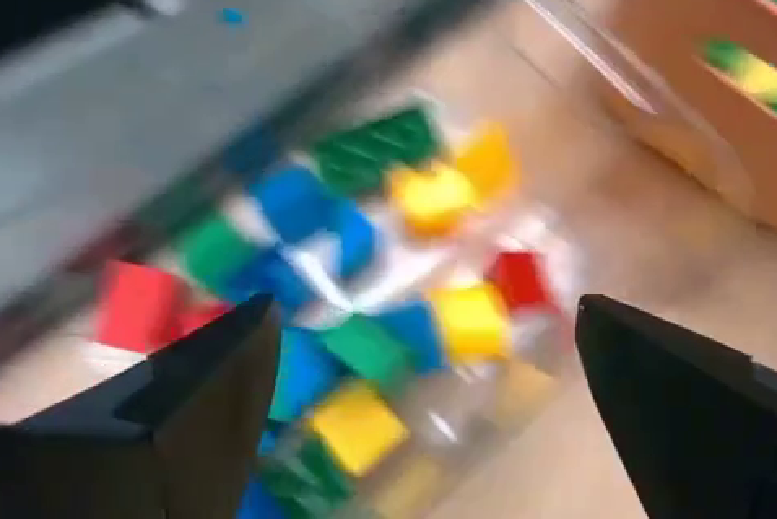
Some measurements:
<question>Is the small red block seen at column 142, row 301 to the gripper's left or to its right? Answer in JSON.</question>
<answer>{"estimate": "left"}</answer>
<question>Verify: TCP axis passes within 0.03 m of the chunky yellow block seen at column 470, row 313. Answer in JSON.</question>
<answer>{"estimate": false}</answer>
<question>In the left-right direction, how far is the small blue block seen at column 405, row 319 from the fingers, in m? Answer in JSON. Positive means left.</question>
<answer>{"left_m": 0.001}</answer>
<question>if the hand moves 0.05 m straight ahead, does it still fall short of the small red block seen at column 142, row 301
Answer in JSON.</question>
<answer>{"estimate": true}</answer>
<question>Looking down the gripper's axis, how far ahead of the tips is the small blue block seen at column 405, row 319, in m? Answer in JSON.</question>
<answer>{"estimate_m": 0.102}</answer>
